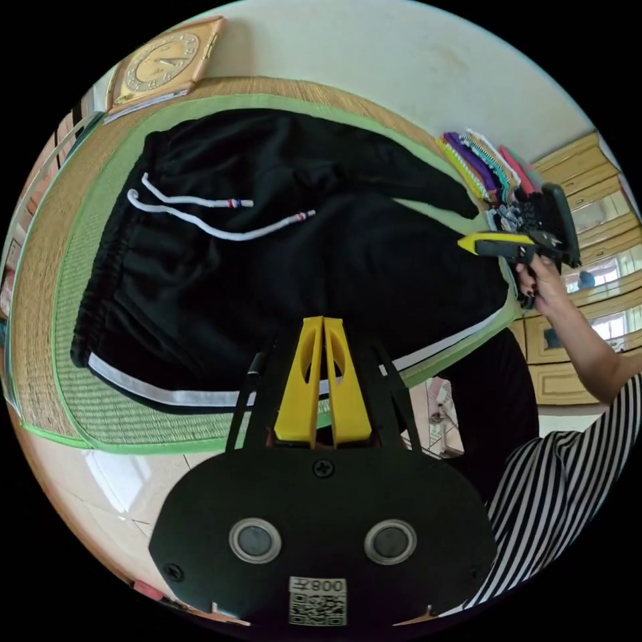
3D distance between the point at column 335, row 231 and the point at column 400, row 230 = 11.0 cm.
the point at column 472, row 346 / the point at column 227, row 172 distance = 42.7 cm.
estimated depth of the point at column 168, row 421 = 10.9 cm.
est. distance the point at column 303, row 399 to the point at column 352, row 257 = 16.4 cm.
